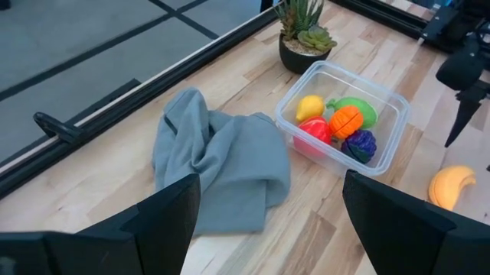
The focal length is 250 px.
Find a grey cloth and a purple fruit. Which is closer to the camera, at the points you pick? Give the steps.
Grey cloth: pixel (222, 146), depth ≈ 31.1 cm
Purple fruit: pixel (357, 147), depth ≈ 35.9 cm
Compare the depths: 31.1 < 35.9
Closer to the camera: grey cloth
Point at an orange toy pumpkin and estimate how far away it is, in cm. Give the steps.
Position in the image: (346, 121)
Opposite edges: (331, 131), (359, 111)
Span in the image = sqrt((359 - 331)^2 + (131 - 111)^2) = 34 px
Physical span ≈ 5.3 cm
Distance = focal length * physical span / span in the image = 250 * 5.3 / 34 = 39.0 cm
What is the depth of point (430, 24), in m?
0.62
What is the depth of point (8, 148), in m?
1.24
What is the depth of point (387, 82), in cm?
51.7
